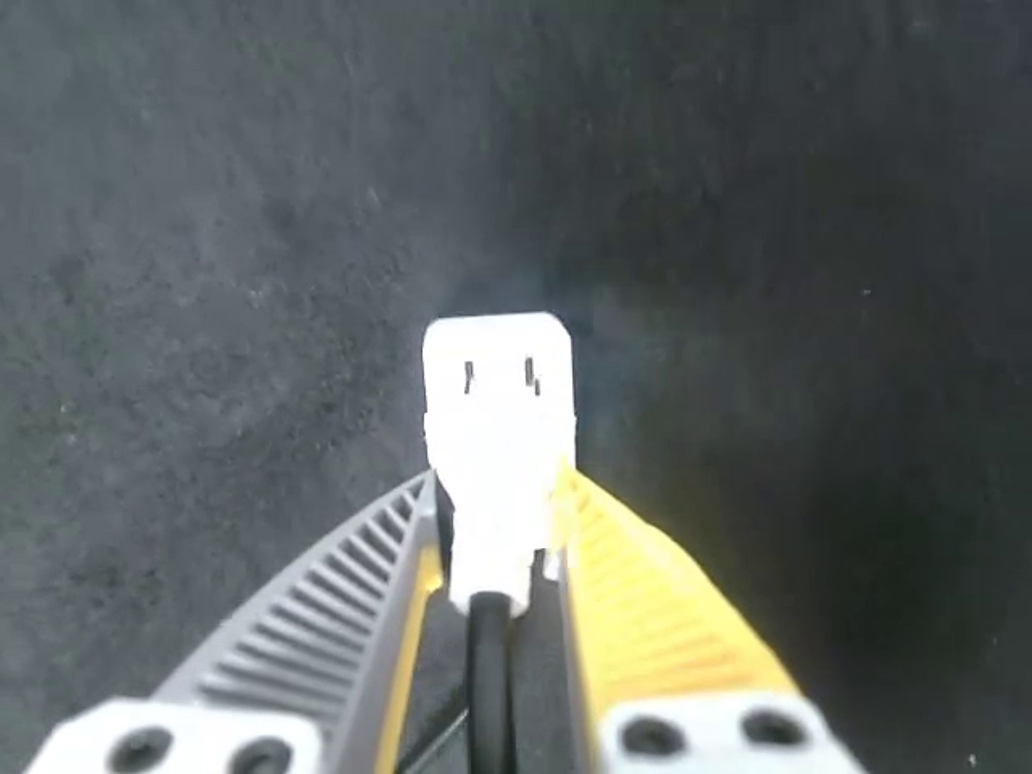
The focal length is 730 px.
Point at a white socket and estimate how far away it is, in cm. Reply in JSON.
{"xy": [499, 387], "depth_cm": 13.2}
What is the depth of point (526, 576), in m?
0.119
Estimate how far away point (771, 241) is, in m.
0.153
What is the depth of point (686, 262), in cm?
15.5
